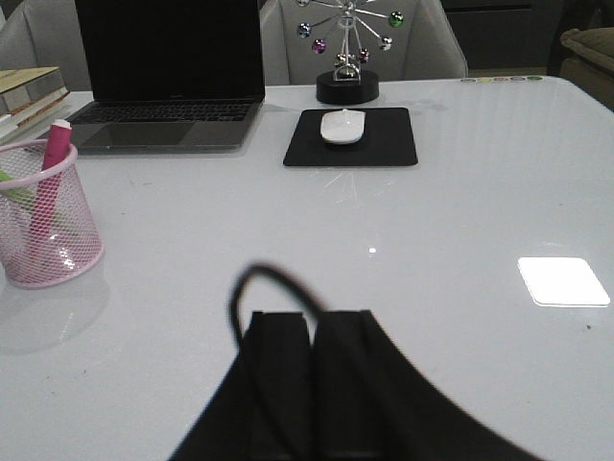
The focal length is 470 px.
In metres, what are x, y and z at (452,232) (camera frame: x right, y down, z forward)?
(0.137, 0.012, 0.437)

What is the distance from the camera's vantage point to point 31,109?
0.746 m

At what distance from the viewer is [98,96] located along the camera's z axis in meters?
0.824

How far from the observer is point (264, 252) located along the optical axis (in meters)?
0.429

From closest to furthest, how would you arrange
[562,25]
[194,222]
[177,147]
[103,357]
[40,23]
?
[103,357], [194,222], [177,147], [40,23], [562,25]

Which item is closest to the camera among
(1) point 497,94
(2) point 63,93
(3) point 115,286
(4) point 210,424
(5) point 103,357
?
(4) point 210,424

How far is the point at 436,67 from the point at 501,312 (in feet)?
2.267

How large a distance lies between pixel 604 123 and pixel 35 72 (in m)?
0.853

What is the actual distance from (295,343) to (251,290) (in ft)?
0.948

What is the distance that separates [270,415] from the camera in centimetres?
7.8

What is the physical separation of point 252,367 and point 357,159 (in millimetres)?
506

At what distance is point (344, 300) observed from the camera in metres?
0.367

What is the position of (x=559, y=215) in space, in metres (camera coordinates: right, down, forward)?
(0.242, -0.004, 0.452)

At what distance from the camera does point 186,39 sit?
0.774 meters

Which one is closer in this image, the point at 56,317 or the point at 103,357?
the point at 103,357

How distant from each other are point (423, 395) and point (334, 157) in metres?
0.524

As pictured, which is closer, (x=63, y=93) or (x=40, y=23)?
(x=63, y=93)

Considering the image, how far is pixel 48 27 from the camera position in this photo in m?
1.132

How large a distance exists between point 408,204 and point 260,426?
43.1 centimetres

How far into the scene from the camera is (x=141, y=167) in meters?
0.601

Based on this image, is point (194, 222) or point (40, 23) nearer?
point (194, 222)

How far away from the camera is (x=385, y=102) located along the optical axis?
76.6 centimetres

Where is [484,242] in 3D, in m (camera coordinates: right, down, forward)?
(0.160, 0.020, 0.422)
